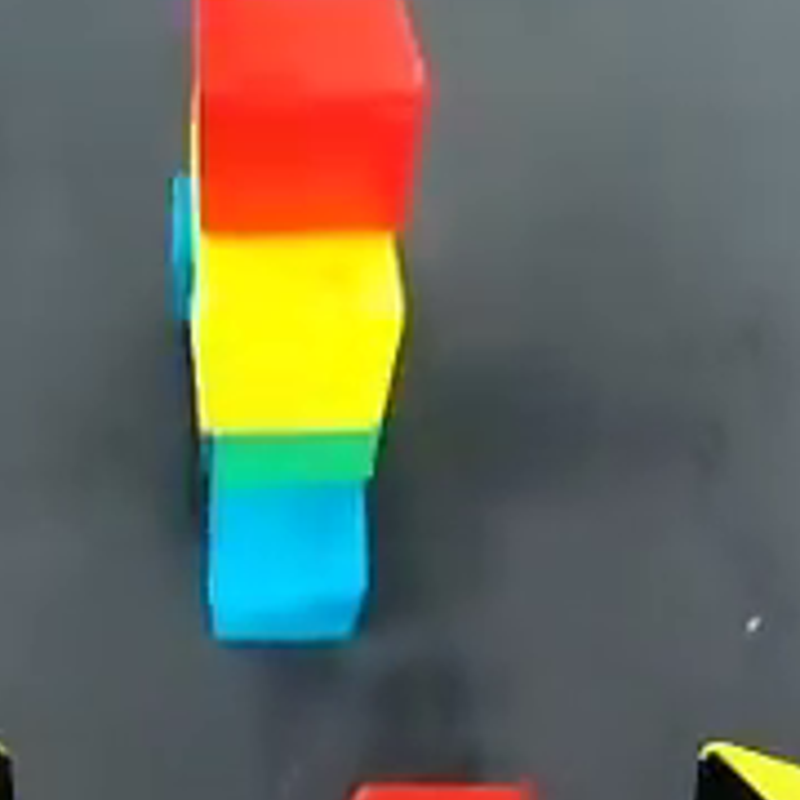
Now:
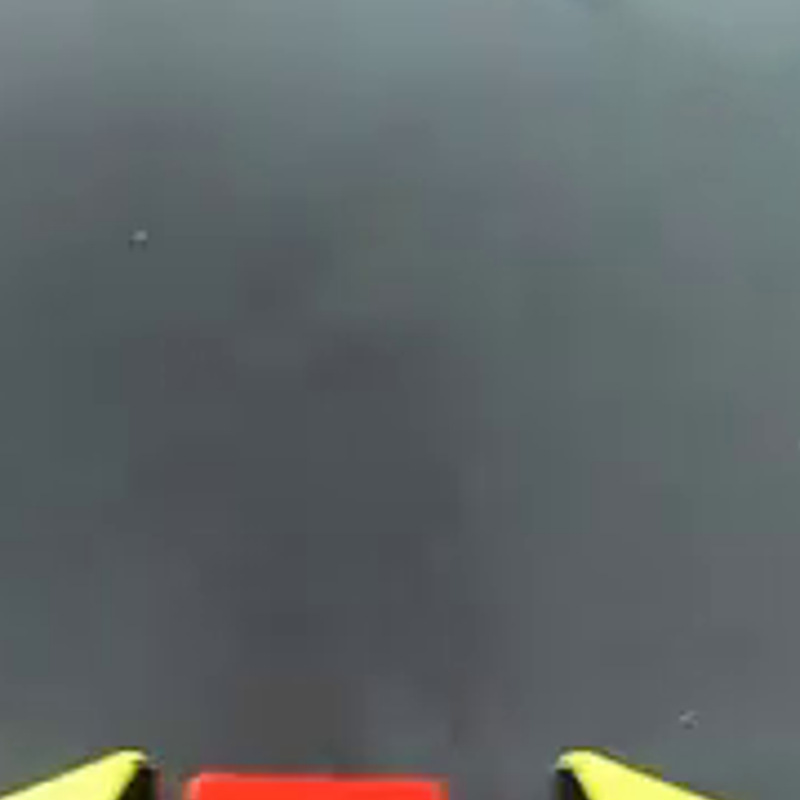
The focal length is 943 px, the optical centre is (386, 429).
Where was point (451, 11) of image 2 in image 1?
out of view
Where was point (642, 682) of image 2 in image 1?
out of view
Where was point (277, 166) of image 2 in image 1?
out of view
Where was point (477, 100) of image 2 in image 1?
out of view
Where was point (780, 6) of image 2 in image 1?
out of view
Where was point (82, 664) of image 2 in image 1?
out of view
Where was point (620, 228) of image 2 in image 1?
out of view
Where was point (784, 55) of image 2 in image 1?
out of view
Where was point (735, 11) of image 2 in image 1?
out of view
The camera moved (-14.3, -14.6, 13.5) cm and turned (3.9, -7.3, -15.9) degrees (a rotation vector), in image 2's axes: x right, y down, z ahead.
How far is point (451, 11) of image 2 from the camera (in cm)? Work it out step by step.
In image 1: out of view, so can't triangulate
Depth ≈ 25.5 cm
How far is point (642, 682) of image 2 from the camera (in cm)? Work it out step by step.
In image 1: out of view, so can't triangulate
Depth ≈ 15.0 cm
